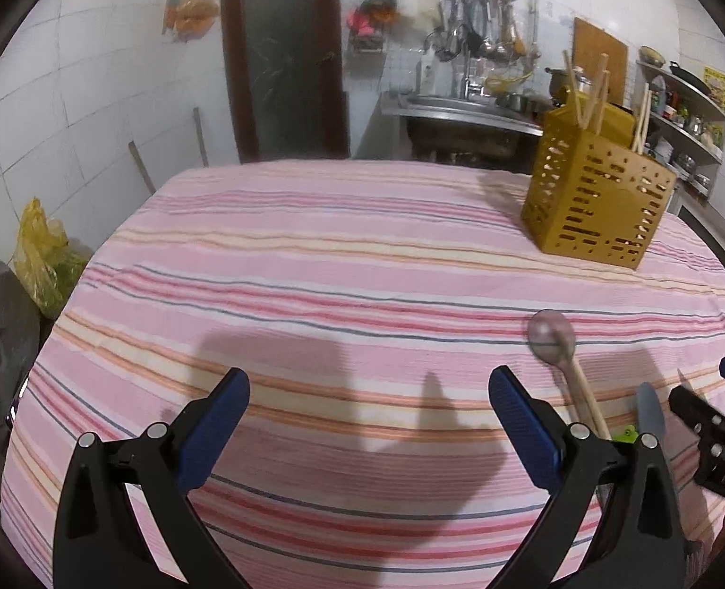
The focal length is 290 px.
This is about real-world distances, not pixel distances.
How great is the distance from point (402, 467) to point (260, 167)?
15.93 inches

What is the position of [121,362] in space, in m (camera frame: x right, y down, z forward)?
(-0.174, 0.050, 0.153)

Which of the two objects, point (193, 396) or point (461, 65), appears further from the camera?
point (461, 65)

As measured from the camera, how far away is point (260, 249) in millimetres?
241

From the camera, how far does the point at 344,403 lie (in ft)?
0.487

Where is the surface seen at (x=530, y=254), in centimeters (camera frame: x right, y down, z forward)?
(15.6, -3.7, 23.7)

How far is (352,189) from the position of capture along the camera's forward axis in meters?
0.319

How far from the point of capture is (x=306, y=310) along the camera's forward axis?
0.194 m

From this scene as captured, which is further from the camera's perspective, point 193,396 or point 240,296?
point 240,296

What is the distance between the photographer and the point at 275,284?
0.692 feet

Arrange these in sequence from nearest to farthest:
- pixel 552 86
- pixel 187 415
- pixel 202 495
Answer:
pixel 187 415
pixel 202 495
pixel 552 86

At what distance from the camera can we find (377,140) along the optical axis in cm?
138.1

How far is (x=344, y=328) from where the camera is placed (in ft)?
0.603

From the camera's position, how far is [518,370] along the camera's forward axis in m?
0.158

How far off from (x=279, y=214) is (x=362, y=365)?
18.8cm

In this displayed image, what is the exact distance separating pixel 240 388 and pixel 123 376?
12.9cm

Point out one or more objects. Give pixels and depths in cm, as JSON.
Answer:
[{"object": "pink striped tablecloth", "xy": [320, 252], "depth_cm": 23.7}, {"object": "spoon", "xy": [552, 337], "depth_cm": 17.2}, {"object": "holder", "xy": [599, 200], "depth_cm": 19.3}]

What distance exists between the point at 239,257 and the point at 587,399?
28.3 cm
